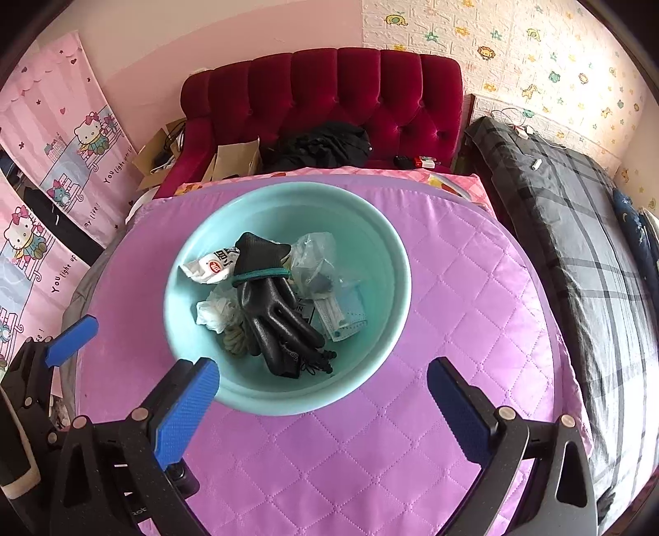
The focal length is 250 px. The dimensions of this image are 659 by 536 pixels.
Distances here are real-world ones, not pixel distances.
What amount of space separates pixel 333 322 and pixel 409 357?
10.3 centimetres

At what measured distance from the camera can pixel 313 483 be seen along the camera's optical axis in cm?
23.2

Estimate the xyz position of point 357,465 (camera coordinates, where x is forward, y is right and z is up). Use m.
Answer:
(0.237, 0.037, -0.206)

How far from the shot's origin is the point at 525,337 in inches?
10.51

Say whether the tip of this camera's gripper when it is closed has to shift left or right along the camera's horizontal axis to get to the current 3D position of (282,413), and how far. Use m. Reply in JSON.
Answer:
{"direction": "left", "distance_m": 0.036}

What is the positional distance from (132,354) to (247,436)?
23.7 centimetres

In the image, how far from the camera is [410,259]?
346mm

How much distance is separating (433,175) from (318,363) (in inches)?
17.03

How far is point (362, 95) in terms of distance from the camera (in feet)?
2.630

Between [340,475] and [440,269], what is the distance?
299 mm

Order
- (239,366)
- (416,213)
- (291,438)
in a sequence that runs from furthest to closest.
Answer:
(416,213), (239,366), (291,438)

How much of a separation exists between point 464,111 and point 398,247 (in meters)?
1.226

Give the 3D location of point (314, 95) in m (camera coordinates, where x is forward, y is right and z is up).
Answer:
(0.815, -0.042, 0.771)

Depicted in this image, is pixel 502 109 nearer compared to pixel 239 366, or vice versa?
pixel 239 366

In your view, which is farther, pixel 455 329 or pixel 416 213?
pixel 416 213

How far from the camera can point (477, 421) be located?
0.065m

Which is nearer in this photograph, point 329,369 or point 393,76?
point 329,369

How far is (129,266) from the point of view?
389 mm

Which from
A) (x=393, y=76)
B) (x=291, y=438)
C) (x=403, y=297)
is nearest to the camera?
(x=403, y=297)

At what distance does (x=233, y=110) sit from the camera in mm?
852

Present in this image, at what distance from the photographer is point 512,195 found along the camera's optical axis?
0.744m

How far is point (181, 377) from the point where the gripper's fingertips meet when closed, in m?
0.073

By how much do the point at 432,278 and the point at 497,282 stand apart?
105mm

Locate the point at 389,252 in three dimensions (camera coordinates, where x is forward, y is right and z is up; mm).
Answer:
(260, 67, 36)

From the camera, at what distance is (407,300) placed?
223 millimetres

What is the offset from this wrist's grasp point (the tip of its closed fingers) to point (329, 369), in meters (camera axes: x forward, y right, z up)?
(0.146, 0.004, -0.057)

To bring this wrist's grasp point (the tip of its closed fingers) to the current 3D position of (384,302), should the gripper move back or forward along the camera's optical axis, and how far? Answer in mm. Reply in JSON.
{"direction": "forward", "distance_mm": 123}
